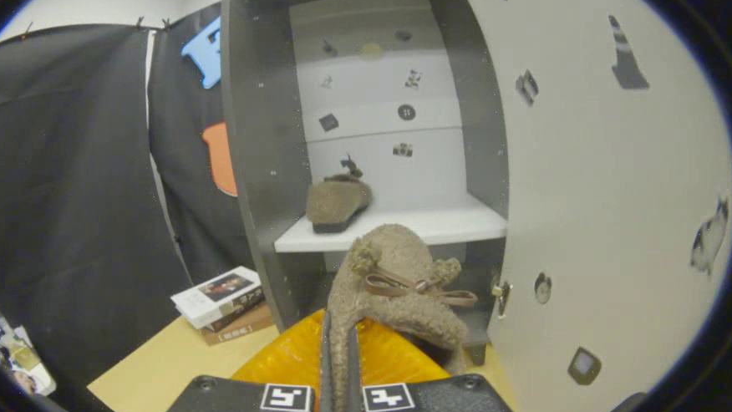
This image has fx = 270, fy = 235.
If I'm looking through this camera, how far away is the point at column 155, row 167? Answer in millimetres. 890mm
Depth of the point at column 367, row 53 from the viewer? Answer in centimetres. 52.4cm
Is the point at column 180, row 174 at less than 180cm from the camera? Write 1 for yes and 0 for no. 1
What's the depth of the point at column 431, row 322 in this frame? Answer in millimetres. 126mm
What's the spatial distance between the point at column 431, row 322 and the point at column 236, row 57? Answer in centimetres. 41.3cm
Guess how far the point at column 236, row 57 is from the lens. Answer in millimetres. 300mm
